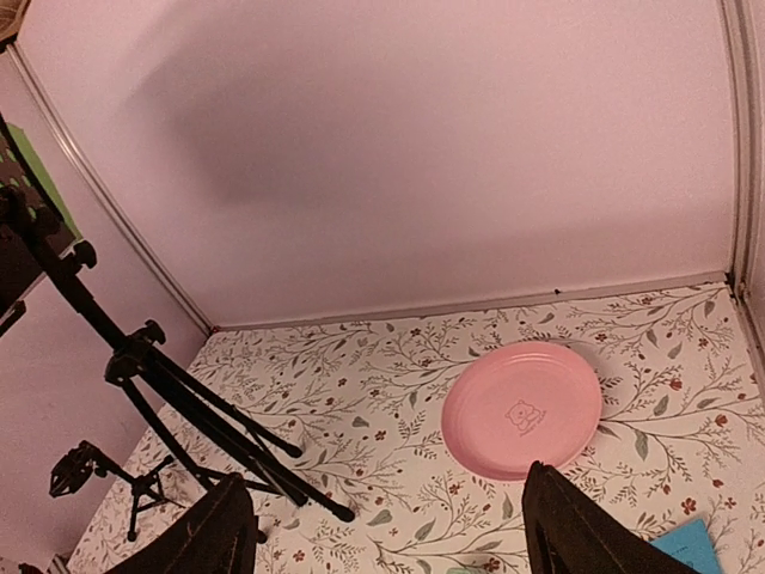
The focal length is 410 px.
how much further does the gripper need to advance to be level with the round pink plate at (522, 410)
Approximately 29.0 cm
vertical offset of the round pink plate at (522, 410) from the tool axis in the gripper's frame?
Down 24.8 cm
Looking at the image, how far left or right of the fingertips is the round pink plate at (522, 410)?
Right 16.9 cm
